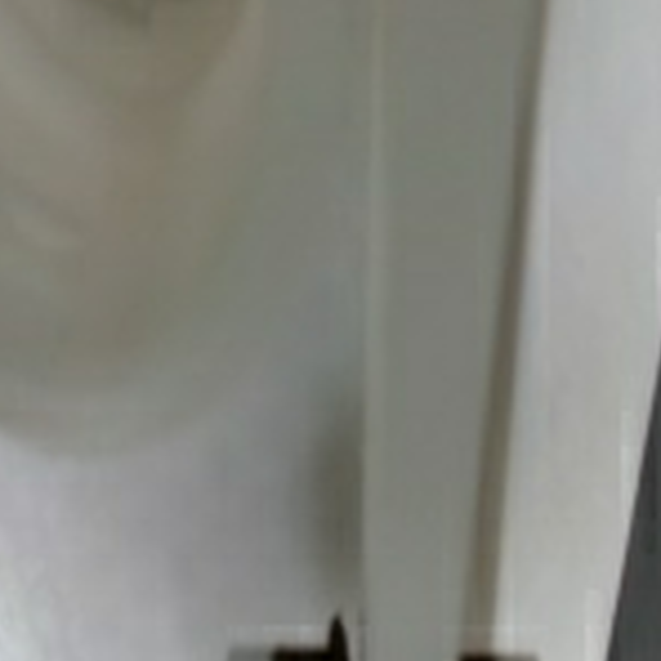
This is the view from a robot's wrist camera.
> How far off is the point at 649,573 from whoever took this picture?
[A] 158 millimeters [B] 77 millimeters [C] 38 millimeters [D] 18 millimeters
[A] 158 millimeters
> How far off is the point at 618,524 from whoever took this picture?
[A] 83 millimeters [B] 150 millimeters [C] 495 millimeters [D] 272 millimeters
[B] 150 millimeters
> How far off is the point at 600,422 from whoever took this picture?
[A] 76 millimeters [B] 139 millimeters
[B] 139 millimeters
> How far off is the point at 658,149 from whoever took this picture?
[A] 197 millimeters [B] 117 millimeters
[B] 117 millimeters
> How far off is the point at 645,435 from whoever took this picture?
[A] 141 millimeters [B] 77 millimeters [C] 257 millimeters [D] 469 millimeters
[A] 141 millimeters
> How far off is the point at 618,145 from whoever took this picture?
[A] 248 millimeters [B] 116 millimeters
[B] 116 millimeters
